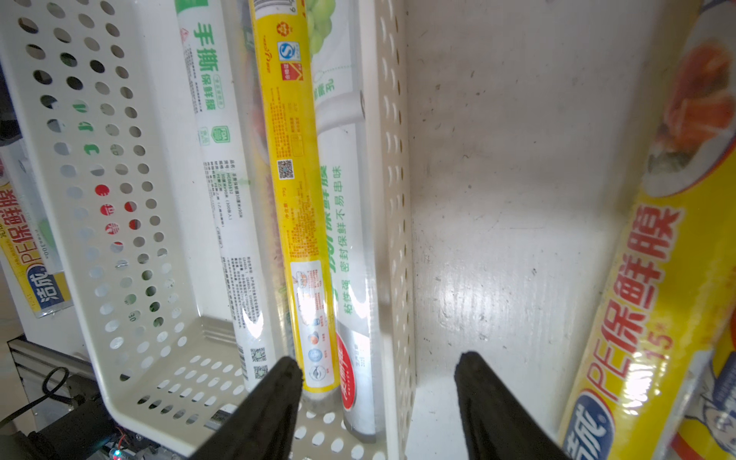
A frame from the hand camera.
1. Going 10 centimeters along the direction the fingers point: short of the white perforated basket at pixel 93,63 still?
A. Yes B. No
A
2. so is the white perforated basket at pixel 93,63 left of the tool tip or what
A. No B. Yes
B
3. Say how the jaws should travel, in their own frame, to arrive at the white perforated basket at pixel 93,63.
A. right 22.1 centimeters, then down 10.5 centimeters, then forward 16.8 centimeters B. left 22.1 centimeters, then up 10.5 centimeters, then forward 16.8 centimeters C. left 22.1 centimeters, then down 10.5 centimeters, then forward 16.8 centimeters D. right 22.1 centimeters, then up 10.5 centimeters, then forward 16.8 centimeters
B
